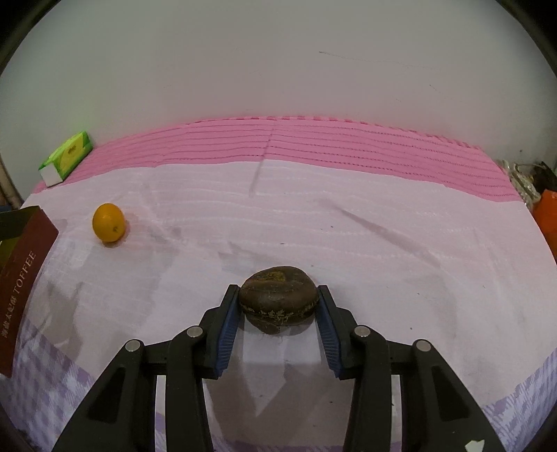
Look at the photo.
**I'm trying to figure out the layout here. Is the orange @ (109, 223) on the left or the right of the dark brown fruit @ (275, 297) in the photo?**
left

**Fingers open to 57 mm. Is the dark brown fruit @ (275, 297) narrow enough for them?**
Yep.

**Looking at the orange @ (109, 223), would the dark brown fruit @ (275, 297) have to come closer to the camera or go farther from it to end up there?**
farther

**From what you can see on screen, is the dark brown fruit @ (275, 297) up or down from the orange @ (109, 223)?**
down

